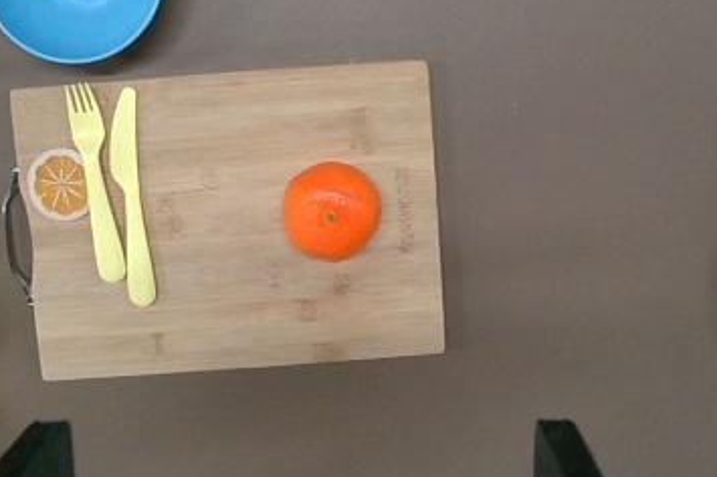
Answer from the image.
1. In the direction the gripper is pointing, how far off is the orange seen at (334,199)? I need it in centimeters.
About 40.3 cm
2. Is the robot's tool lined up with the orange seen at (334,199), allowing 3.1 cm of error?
Yes
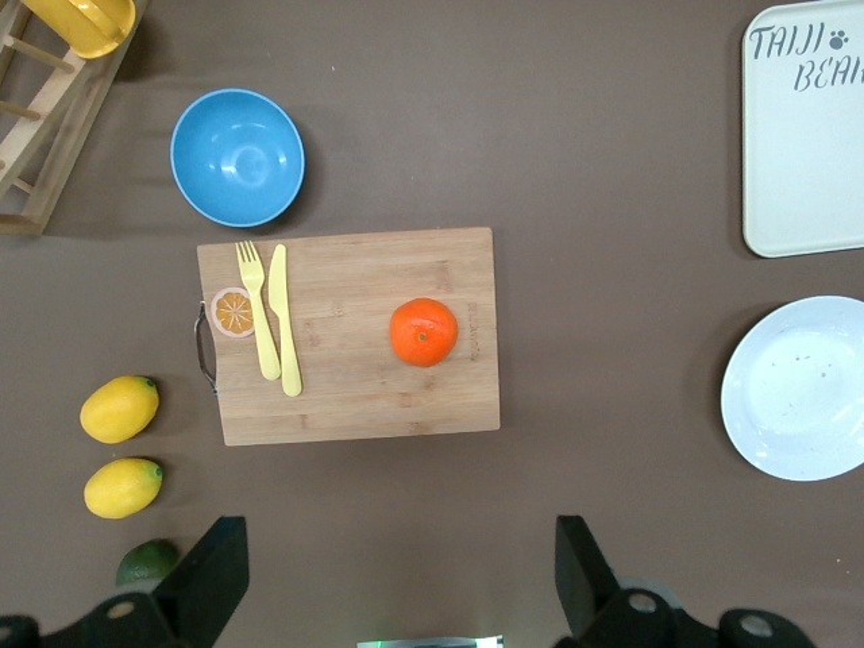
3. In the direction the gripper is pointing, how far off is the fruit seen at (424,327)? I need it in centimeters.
About 38.2 cm
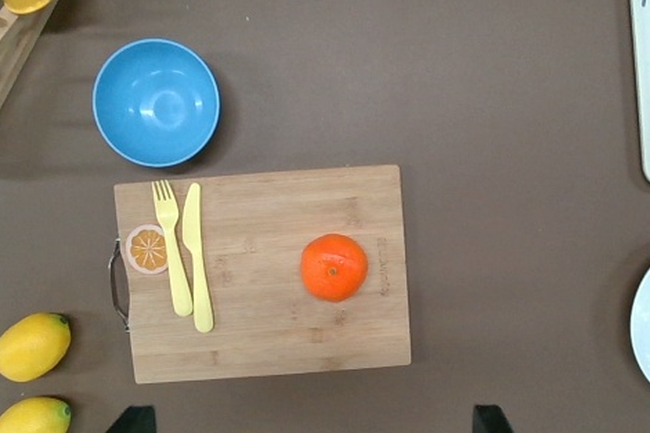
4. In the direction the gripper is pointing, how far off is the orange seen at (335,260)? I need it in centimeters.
About 40.3 cm
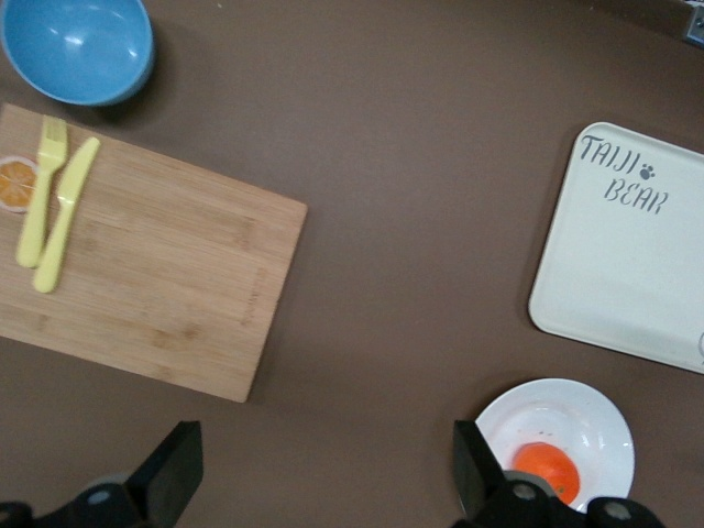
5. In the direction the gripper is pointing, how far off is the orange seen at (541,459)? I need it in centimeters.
About 31.9 cm
